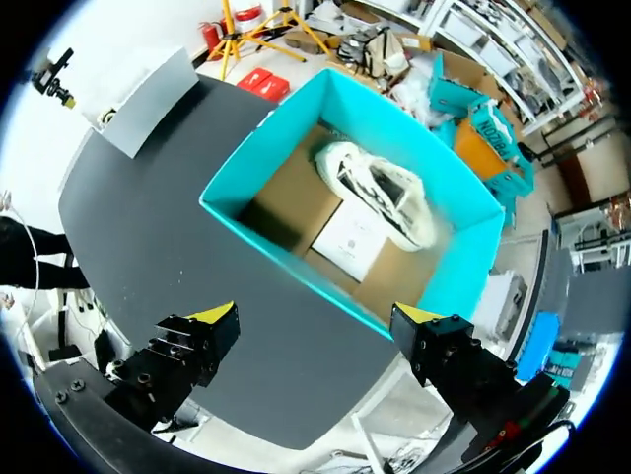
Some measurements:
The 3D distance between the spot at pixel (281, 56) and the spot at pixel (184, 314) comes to 1.99 m.
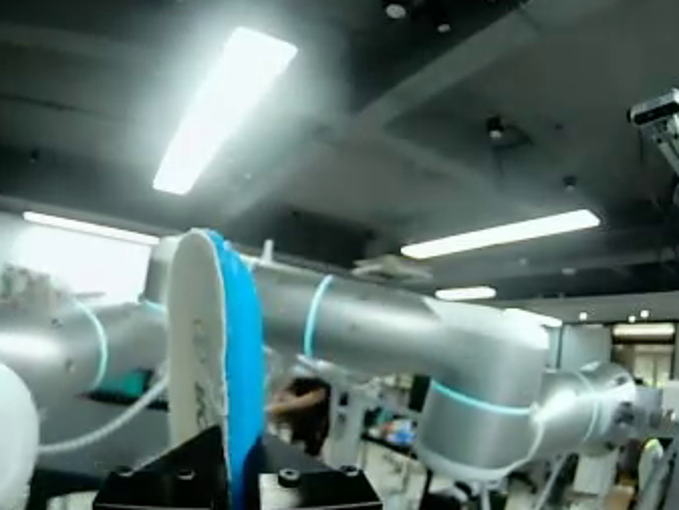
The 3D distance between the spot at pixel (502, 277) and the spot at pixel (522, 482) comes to 3.16 m.
